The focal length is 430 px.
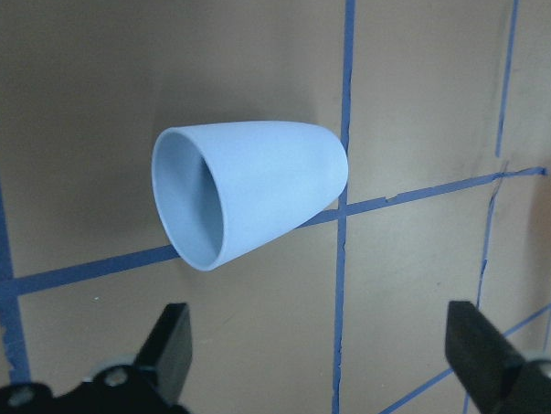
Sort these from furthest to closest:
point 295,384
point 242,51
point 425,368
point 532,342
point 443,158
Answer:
1. point 532,342
2. point 425,368
3. point 443,158
4. point 295,384
5. point 242,51

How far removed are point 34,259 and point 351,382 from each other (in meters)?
0.305

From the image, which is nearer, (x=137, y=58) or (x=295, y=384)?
(x=137, y=58)

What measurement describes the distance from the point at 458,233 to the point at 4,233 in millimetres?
421

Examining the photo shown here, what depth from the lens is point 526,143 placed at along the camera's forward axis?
20.39 inches

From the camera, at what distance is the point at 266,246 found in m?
0.317

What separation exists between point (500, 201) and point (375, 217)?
8.75 inches

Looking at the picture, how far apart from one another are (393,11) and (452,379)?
0.439 metres

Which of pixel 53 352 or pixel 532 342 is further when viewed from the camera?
pixel 532 342

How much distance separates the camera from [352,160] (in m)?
0.350

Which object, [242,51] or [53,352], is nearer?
[53,352]

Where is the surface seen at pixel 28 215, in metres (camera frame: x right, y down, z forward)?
(-0.127, 0.004, 0.223)

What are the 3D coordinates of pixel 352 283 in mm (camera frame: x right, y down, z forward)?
(69, 69, 381)

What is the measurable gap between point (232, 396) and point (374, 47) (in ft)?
0.964

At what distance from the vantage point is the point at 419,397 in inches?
19.36

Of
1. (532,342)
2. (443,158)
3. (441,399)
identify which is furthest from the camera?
(532,342)

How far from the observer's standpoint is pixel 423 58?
0.376 m

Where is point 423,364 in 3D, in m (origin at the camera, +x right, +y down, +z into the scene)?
(0.169, 0.179, 0.482)

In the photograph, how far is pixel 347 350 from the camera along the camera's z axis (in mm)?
397

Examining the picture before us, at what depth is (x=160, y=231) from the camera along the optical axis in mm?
267

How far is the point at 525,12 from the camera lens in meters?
0.457

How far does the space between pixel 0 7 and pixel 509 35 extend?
1.507ft

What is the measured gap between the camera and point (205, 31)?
0.257 metres
